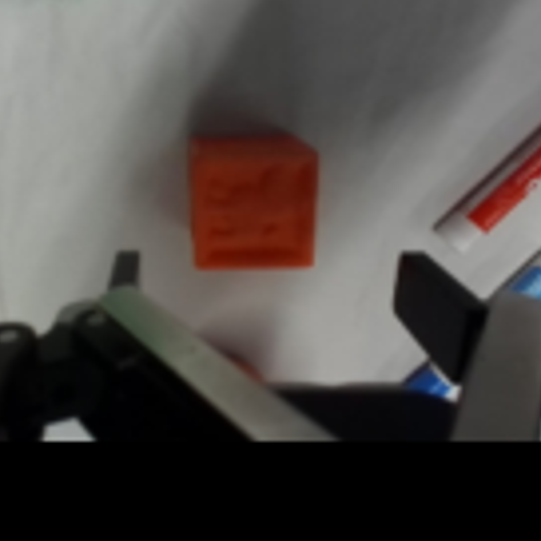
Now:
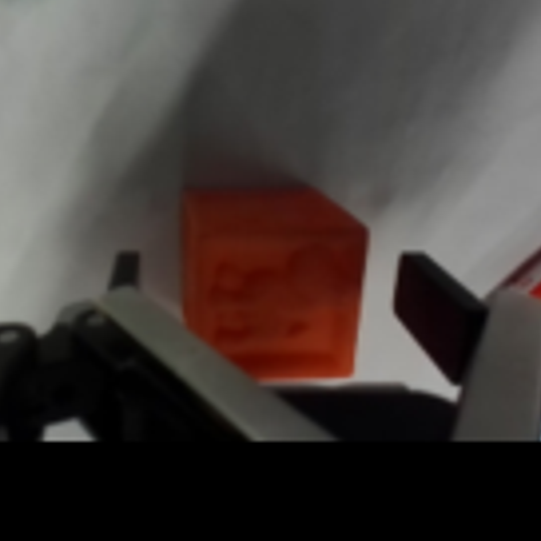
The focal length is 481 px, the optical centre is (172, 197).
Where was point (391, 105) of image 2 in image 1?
[349, 68]
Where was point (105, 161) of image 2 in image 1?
[130, 115]
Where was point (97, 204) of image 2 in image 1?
[124, 149]
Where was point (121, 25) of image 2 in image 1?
[141, 12]
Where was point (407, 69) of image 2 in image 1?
[361, 40]
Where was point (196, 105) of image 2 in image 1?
[198, 71]
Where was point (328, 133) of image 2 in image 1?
[300, 91]
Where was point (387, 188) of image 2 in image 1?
[349, 134]
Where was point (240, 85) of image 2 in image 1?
[231, 55]
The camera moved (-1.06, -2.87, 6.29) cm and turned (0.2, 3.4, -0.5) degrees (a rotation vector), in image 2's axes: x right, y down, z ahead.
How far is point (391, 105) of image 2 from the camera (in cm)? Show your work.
Same point in image 1: (349, 68)
Lens distortion: small
Without the rotation = (349, 68) rotated by (-0.2, -3.4, 0.5) degrees = (318, 74)
Disparity in x = 318 - 391 = -73 px
Pixels from centre = 318 - 172 = 146 px
Depth = (focal length * move right - pixels from centre * move ahead) / disparity = (481 * (-1.06) - 146 * 6.29) / (-73) = (-509.86 - 918.34) / (-73) = -1428.2 / (-73) = 19.6 cm
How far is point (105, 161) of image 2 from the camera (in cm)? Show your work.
Same point in image 1: (130, 115)
Lens distortion: small
Without the rotation = (130, 115) rotated by (-0.2, -3.4, 0.5) degrees = (102, 116)
Disparity in y = 116 - 161 = -45 px
Pixels from centre = 116 - 197 = -81 px
Depth = (focal length * move down - pixels from centre * move ahead) / disparity = (481 * (-2.87) - (-81) * 6.29) / (-45) = (-1380.47 - (-509.49)) / (-45) = -870.98 / (-45) = 19.4 cm
